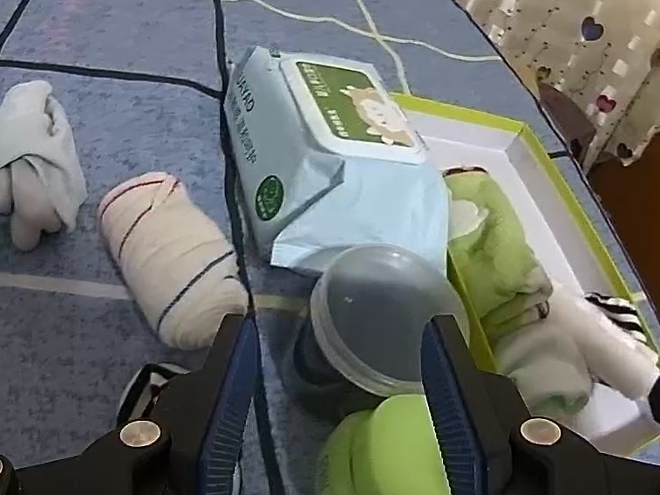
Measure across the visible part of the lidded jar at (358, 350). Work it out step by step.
Real size ~ 8.9 cm
Edges: (311, 411), (427, 262)
Apparent size = sqrt((427 - 311)**2 + (411 - 262)**2) = 189 px
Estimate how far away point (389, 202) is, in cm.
26.3
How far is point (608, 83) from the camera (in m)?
0.96
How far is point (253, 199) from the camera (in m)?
0.29
